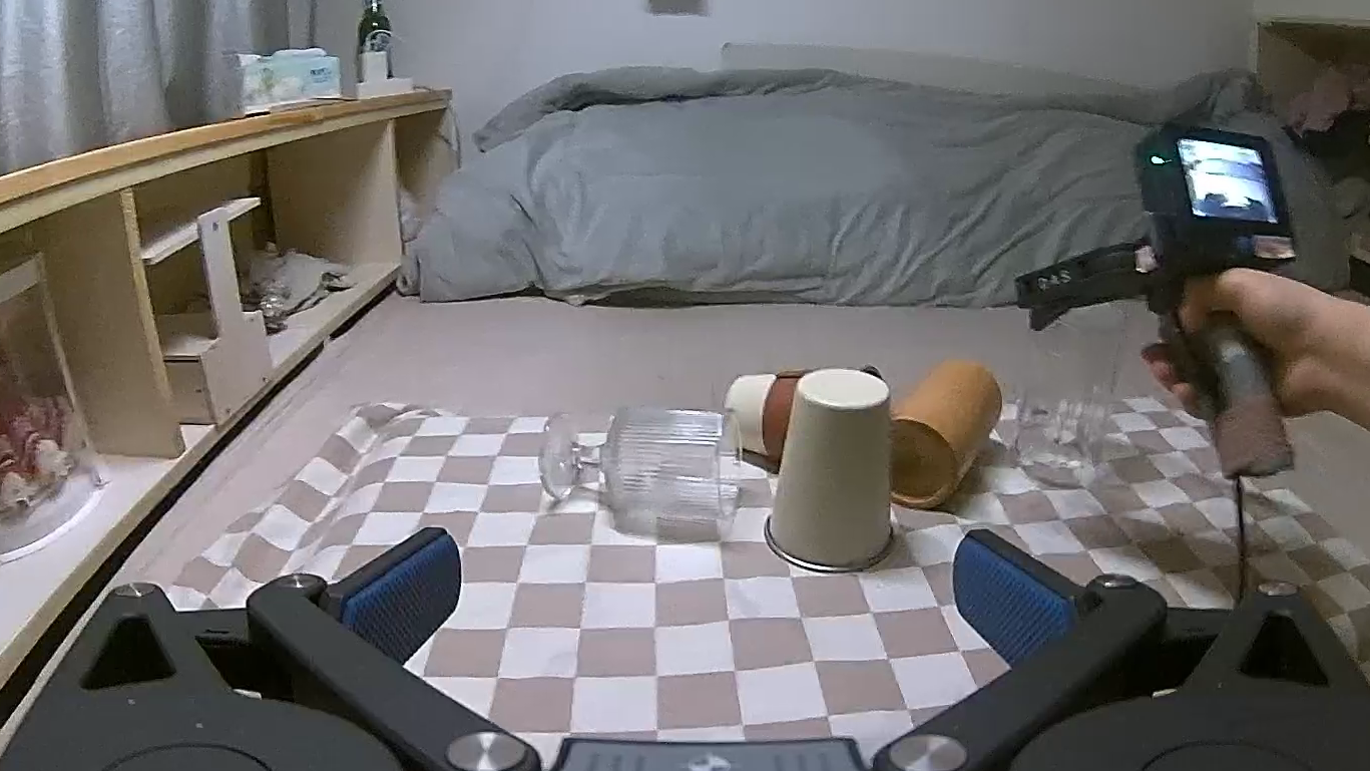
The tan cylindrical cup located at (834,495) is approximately 6 cm in width.
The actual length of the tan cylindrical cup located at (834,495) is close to 12 cm.
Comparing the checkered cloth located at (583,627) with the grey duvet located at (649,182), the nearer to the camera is the checkered cloth.
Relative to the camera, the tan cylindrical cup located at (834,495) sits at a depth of 42 cm.
